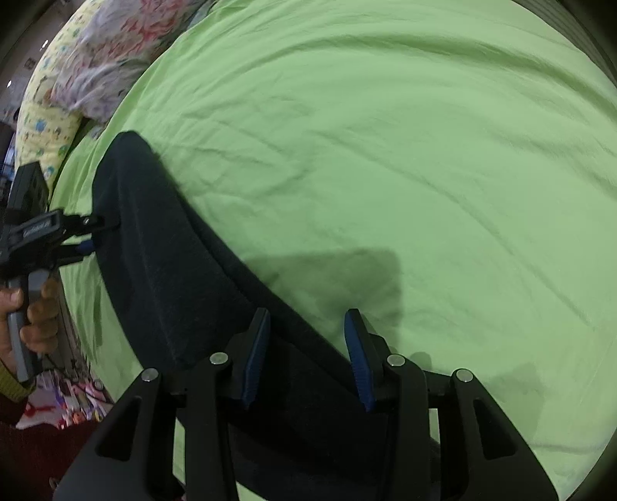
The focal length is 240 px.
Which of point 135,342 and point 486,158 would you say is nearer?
point 486,158

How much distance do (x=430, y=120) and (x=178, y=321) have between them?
0.169 m

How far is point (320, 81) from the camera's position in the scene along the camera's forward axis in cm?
11.2

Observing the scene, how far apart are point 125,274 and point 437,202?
8.18 inches

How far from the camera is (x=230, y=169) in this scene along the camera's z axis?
0.127 metres

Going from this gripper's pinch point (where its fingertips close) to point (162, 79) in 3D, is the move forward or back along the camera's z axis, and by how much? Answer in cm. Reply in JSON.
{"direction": "forward", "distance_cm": 3.8}

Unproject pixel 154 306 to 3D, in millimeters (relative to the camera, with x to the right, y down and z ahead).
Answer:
(-100, 33, 131)

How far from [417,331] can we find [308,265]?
58 mm

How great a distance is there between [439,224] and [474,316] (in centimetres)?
4.3

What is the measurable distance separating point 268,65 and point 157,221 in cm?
13.2

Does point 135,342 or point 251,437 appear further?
point 135,342

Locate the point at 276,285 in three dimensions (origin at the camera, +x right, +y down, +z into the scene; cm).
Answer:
(-1.5, 1.5, 11.6)

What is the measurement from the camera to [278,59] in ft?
0.409

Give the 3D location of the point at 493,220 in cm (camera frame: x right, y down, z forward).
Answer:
(8.5, -1.6, 8.3)

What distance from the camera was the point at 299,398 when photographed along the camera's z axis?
3.80 inches

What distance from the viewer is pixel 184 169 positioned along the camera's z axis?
144 millimetres

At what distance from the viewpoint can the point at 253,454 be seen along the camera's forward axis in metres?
0.094

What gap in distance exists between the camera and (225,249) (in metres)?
0.126

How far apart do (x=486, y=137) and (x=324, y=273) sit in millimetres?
113

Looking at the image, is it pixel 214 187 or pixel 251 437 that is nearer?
pixel 251 437

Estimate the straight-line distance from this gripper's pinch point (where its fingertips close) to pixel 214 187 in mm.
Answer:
96

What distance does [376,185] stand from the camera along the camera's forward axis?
10.0 cm

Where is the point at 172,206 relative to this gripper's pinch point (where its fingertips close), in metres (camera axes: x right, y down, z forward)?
(-0.088, -0.069, 0.006)

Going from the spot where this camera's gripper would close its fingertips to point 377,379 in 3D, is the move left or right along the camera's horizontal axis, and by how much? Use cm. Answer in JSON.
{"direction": "right", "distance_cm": 2.2}

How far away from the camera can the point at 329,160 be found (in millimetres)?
107
